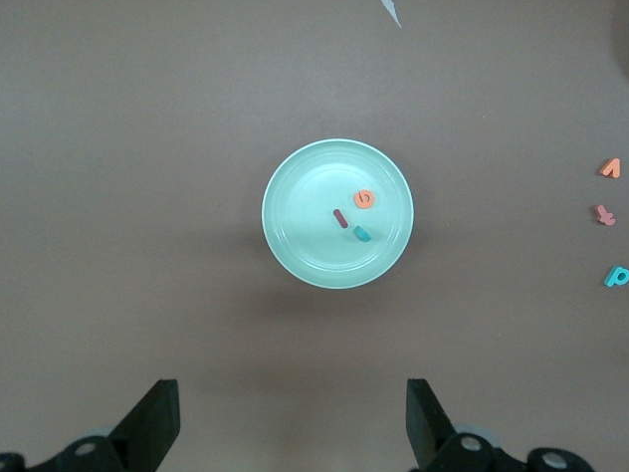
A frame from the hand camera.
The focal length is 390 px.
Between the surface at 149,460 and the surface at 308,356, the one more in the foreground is the surface at 149,460.
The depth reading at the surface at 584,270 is 0.538 metres.
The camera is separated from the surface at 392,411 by 0.587 metres.
